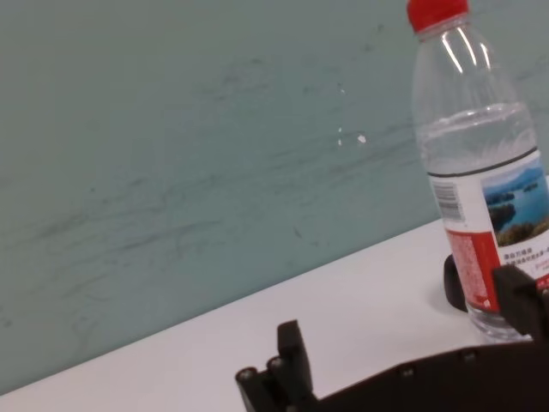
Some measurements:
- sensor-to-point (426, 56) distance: 298 mm.
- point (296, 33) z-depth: 555 mm.
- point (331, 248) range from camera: 605 mm.
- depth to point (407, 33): 581 mm.
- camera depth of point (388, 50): 580 mm.
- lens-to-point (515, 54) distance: 614 mm.
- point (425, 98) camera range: 302 mm.
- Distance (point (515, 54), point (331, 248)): 316 mm.
